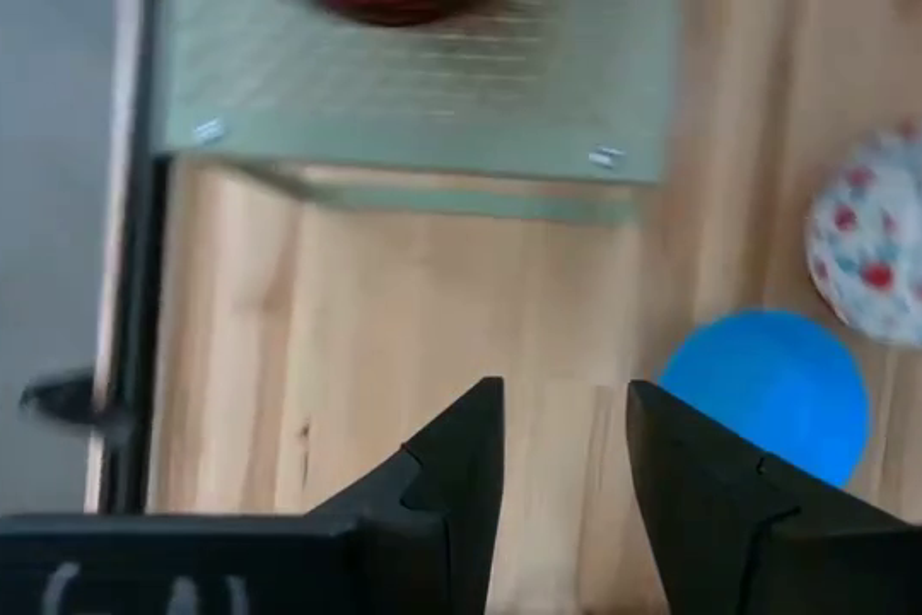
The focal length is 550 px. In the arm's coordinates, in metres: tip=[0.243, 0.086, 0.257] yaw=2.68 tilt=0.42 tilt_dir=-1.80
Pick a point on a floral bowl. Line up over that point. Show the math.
Floral bowl: at (919, 231)
Where the gripper would land: (580, 363)
Gap right in the picture ≈ 0.198 m
Gap up in the picture ≈ 0.078 m
Picture right, in the arm's axes = (cos(yaw), sin(yaw)) = (cos(2.68), sin(2.68)) = (-0.895, 0.445)
Picture up, in the arm's axes = (-sin(yaw), cos(yaw)) = (-0.445, -0.895)
Move = gap right · picture right + gap up · picture up = 0.198 · (-0.895, 0.445) + 0.078 · (-0.445, -0.895) = (-0.212, 0.018) m
Goal = tip + move = (0.243, 0.086) + (-0.212, 0.018) = (0.031, 0.104) m
Length of the move = √((-0.212)² + 0.018²) = 0.213 m
Lined up to begin with (within 0.02 m)? 0.213 ≥ 0.02, so no
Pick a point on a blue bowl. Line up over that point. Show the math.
Blue bowl: at (769, 393)
Where the gripper would land: (580, 363)
Gap right in the picture ≈ 0.115 m
Gap up in the picture ≈ -0.018 m
Picture right, in the arm's axes = (cos(yaw), sin(yaw)) = (cos(2.68), sin(2.68)) = (-0.895, 0.445)
Picture up, in the arm's axes = (-sin(yaw), cos(yaw)) = (-0.445, -0.895)
Move = gap right · picture right + gap up · picture up = 0.115 · (-0.895, 0.445) + (-0.018) · (-0.445, -0.895) = (-0.095, 0.067) m
Goal = tip + move = (0.243, 0.086) + (-0.095, 0.067) = (0.148, 0.153) m
Length of the move = √((-0.095)² + 0.067²) = 0.116 m
Lined up to begin with (within 0.02 m)? 0.116 ≥ 0.02, so no
